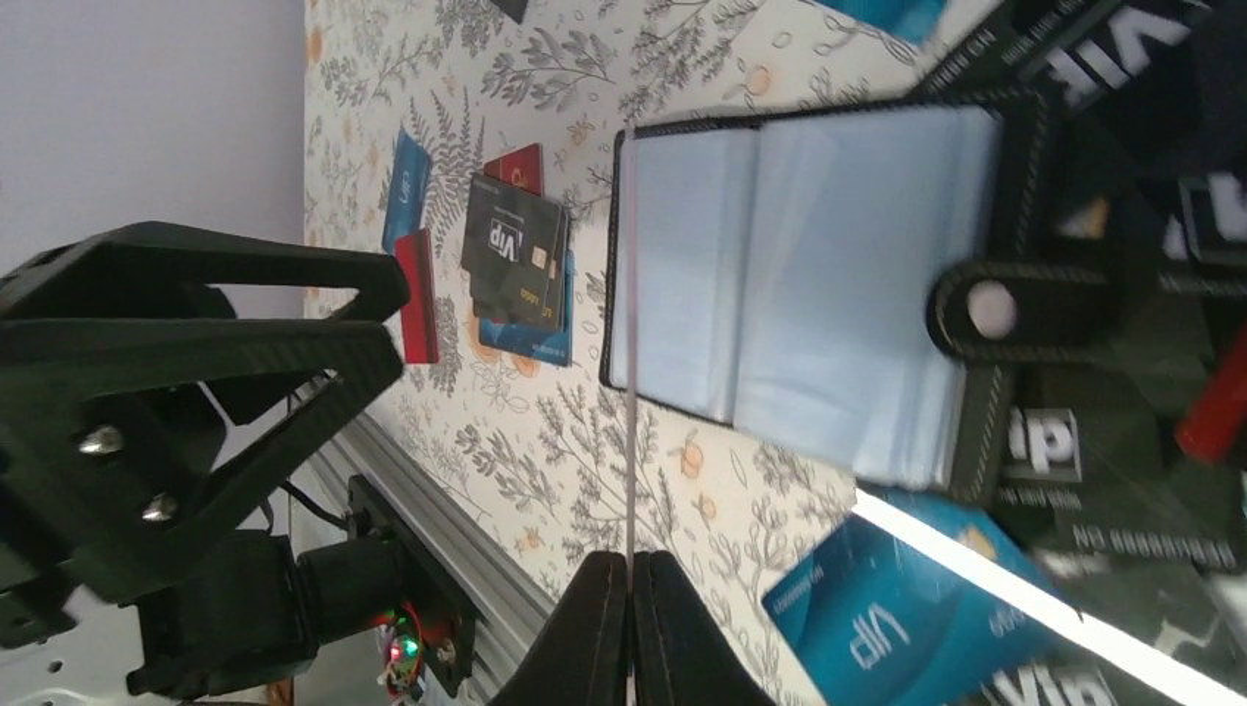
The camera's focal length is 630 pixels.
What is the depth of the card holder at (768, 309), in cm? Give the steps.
Actual span ≈ 9.7 cm
Opposite edges: (792, 447), (850, 106)
Apparent span = √((850 − 792)² + (447 − 106)²) = 346 px
Distance = focal length × actual span / apparent span = 630 × 9.7 / 346 = 17.7 cm
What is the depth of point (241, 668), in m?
0.353
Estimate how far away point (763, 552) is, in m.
0.219
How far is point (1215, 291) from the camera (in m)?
0.126
